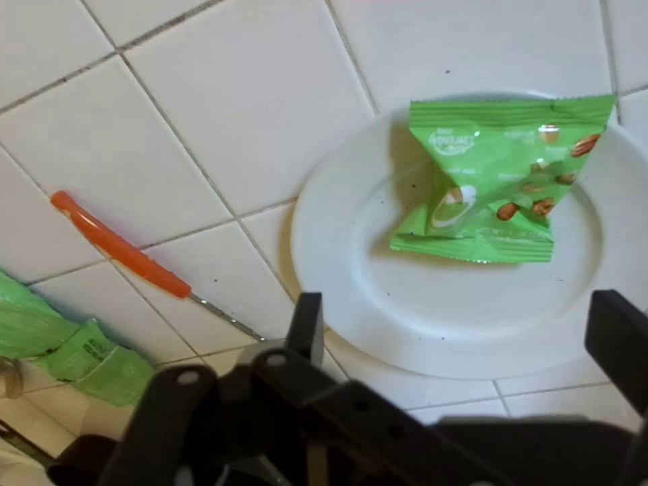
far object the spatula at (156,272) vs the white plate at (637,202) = spatula
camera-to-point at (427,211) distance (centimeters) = 25.1
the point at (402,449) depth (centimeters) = 7.9
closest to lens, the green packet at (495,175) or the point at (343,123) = green packet at (495,175)
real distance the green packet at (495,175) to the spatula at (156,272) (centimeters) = 23.7
